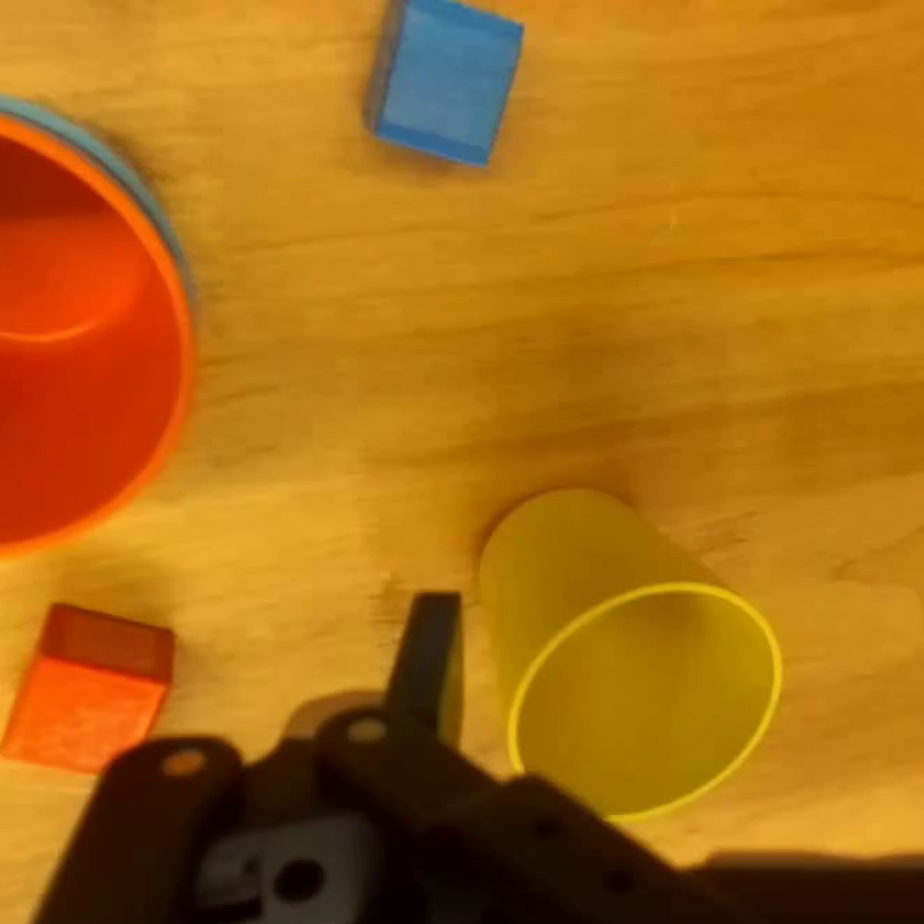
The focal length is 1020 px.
- From the camera's perspective, is 'to the right of the yellow cup' a wrong description of where the red block near (98, 674) is?
a) no b) yes
- b
- Poking the red block near (98, 674) so it drifts toward the yellow cup: right or left side, as the camera sees it?
a) left b) right
- a
